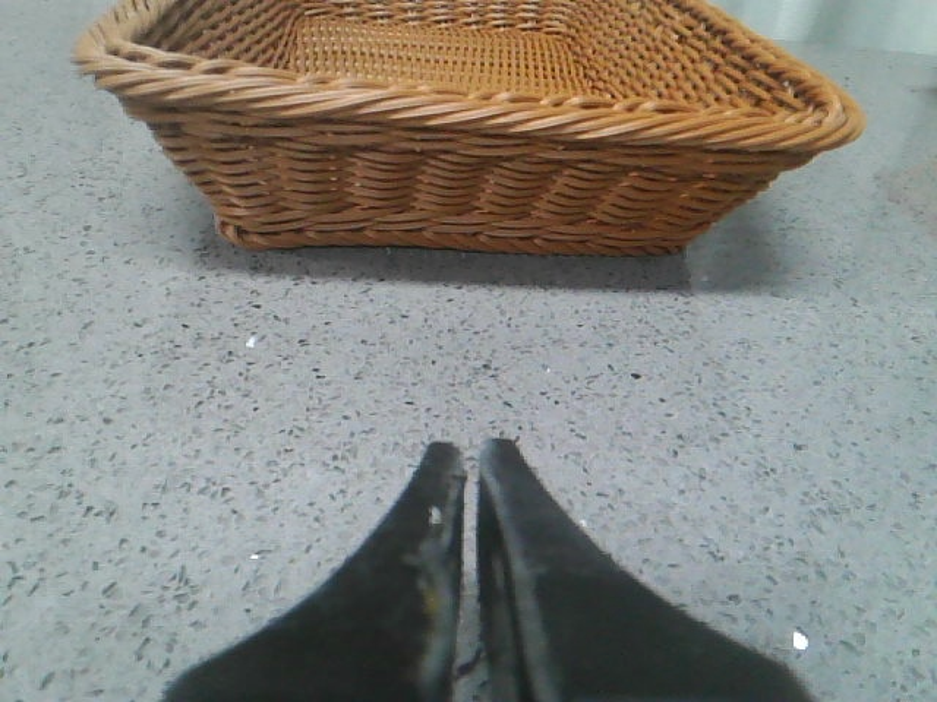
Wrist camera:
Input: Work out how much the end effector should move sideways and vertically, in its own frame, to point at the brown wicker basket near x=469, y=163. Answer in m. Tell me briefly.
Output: It's 0.002 m right and 0.041 m up.
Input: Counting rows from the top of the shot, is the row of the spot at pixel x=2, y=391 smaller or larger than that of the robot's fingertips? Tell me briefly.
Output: The row number is smaller for the spot at pixel x=2, y=391.
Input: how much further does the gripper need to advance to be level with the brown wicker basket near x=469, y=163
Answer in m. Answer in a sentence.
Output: Along the tool axis, the brown wicker basket sits beyond the tool tip by 0.121 m.
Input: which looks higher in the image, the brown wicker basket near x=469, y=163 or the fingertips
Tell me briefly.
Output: In the image, the brown wicker basket near x=469, y=163 appears higher than the fingertips.
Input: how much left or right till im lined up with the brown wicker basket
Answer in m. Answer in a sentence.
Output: The sideways correction needed to align the end effector with the brown wicker basket is 0.002 m right.
